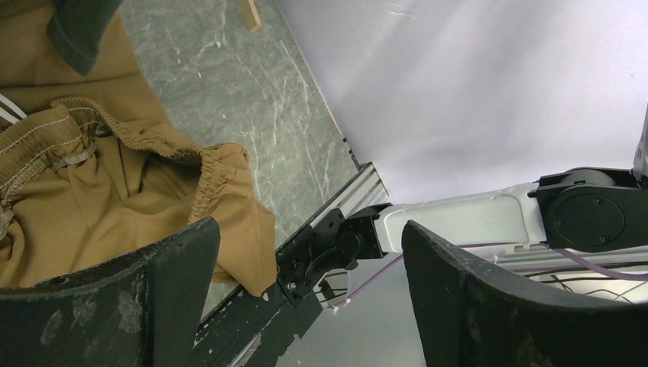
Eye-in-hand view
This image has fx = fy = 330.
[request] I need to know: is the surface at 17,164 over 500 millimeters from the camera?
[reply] no
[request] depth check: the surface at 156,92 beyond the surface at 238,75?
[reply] no
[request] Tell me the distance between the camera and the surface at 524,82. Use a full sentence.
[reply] The distance from the camera to the surface at 524,82 is 544 millimeters.
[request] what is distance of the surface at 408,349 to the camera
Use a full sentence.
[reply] The z-distance from the camera to the surface at 408,349 is 697 millimeters.
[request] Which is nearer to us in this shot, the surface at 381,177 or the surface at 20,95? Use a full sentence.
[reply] Looking at the surface at 381,177 and the surface at 20,95, the camera sits closer to the surface at 20,95.
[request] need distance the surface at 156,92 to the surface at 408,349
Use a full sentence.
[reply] Taking depth into account, the surface at 156,92 and the surface at 408,349 are 672 millimeters apart.
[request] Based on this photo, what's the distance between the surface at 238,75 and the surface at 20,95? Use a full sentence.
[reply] The surface at 20,95 lies at a distance from the surface at 238,75 of about 297 millimeters.
